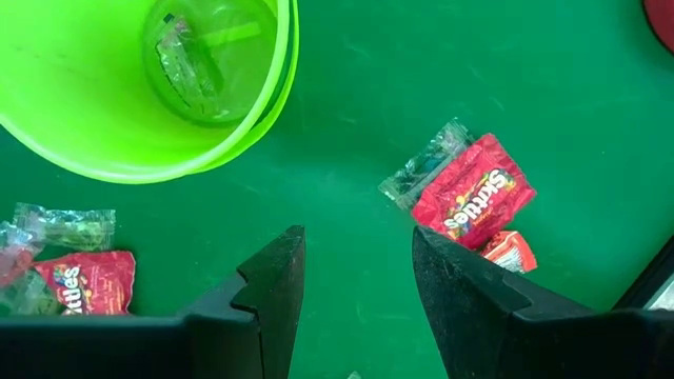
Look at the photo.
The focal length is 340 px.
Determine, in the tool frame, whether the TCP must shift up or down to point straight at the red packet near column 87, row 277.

Down

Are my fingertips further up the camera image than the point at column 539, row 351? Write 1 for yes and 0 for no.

1

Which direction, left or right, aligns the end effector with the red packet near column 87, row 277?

Left

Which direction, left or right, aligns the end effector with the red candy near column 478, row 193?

Right

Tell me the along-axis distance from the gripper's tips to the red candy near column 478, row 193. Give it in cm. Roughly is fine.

15 cm

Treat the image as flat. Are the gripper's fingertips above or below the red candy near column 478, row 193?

Below

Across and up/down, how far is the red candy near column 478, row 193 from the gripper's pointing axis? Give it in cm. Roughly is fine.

Right 10 cm, down 4 cm

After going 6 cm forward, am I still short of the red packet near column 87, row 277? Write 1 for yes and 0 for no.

1

